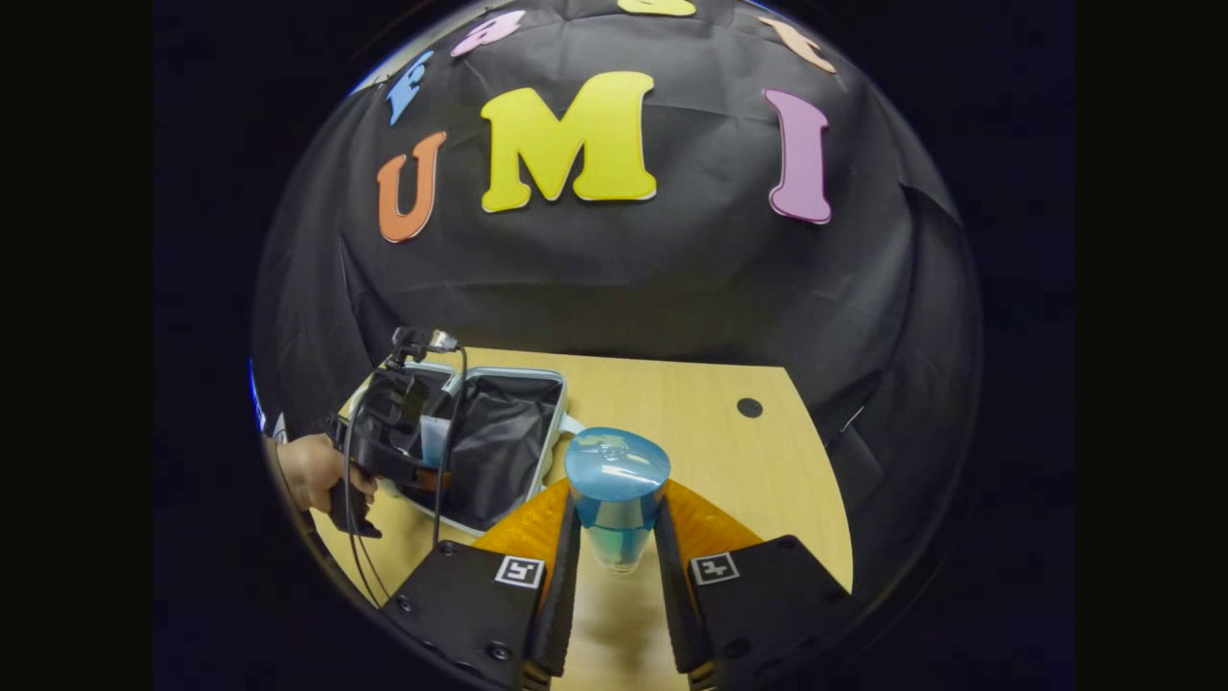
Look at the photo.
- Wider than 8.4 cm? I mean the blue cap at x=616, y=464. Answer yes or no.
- no
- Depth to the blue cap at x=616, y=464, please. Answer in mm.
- about 107 mm
